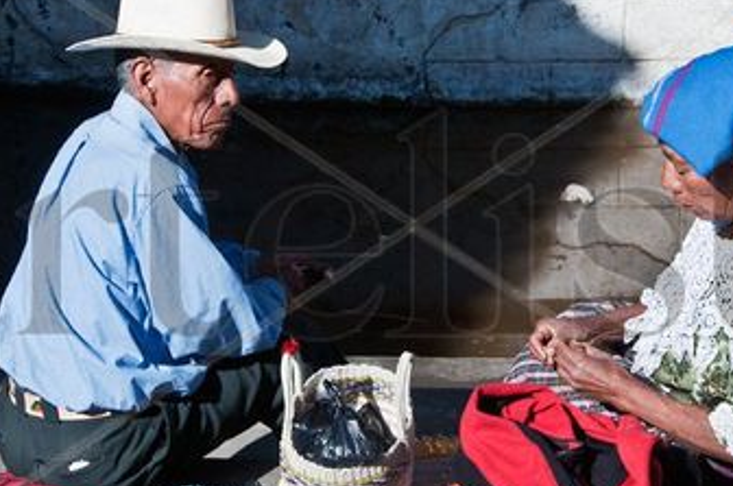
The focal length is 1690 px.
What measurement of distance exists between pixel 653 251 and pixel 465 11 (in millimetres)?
1701

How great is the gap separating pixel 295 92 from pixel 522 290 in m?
1.98

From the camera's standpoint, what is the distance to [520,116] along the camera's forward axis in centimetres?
761

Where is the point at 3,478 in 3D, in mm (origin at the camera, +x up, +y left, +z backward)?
(-519, 799, -3738)

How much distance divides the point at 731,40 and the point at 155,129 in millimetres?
4364

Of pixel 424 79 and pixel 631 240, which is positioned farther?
pixel 424 79

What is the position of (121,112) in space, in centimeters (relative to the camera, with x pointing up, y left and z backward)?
(29, 55, -381)

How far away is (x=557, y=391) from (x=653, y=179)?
3.39 m

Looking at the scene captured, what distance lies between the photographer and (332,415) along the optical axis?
3452 millimetres

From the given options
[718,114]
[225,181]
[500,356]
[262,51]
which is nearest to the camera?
[718,114]

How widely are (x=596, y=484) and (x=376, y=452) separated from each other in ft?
1.44

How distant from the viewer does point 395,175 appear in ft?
23.4

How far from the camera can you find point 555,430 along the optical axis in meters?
3.44

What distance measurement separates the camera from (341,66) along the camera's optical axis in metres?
7.77

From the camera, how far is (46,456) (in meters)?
3.73

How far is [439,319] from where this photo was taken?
607cm

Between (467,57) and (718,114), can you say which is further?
(467,57)

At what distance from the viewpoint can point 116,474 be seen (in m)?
3.71

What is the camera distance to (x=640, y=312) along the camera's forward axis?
396 centimetres

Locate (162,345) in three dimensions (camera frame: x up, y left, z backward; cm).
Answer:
(-23, 45, -375)

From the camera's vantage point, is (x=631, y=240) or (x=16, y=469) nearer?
(x=16, y=469)

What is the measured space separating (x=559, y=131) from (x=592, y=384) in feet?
13.4

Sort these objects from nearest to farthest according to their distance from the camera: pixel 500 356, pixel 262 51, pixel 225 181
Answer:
pixel 262 51, pixel 500 356, pixel 225 181
